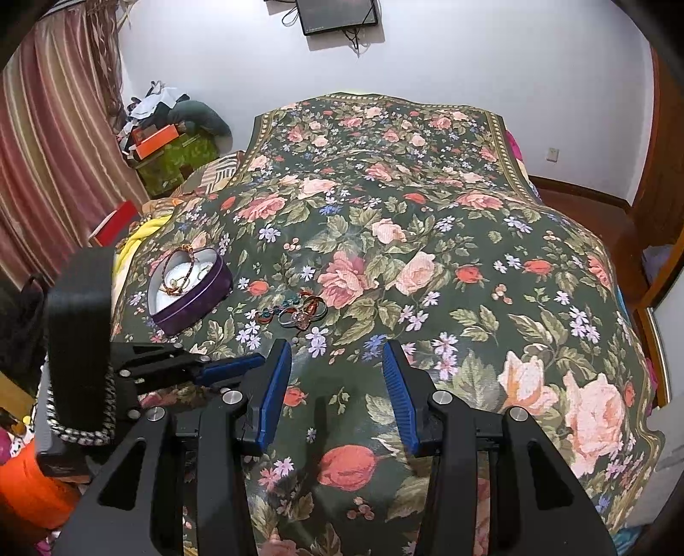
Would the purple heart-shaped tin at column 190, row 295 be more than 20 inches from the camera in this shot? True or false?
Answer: False.
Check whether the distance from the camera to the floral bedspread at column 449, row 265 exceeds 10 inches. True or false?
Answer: False.
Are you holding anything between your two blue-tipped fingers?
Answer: No, there is nothing gripped between my fingers.
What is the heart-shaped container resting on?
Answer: The floral bedspread
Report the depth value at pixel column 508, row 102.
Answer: ~37.6 inches.
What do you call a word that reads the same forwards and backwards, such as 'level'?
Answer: A word like that is called a palindrome.
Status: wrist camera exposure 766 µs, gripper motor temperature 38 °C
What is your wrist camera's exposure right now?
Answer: 766 µs
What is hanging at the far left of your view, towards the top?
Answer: It is a striped curtain in reddish and tan tones.
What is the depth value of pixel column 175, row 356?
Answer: ~6.6 inches.
